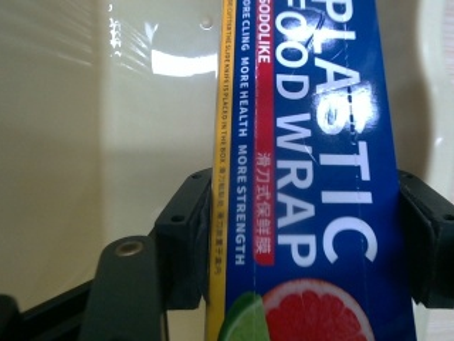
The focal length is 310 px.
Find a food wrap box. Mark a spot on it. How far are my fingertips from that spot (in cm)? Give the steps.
Where the fingertips would meet: at (297, 188), depth ≈ 11.2 cm
Food wrap box: at (308, 283), depth ≈ 8.0 cm
Ahead = object depth - fingertip depth = 8.0 - 11.2 = -3.2 cm
Right of the fingertips ≈ 0.0 cm
Down from the fingertips ≈ 2.3 cm
Total distance = sqrt(ahead^2 + right^2 + down^2) = sqrt((-3.2)^2 + 0.0^2 + 2.3^2) = 3.9 cm
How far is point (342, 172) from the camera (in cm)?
8.8
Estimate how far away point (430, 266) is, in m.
0.076
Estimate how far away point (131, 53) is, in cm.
20.5
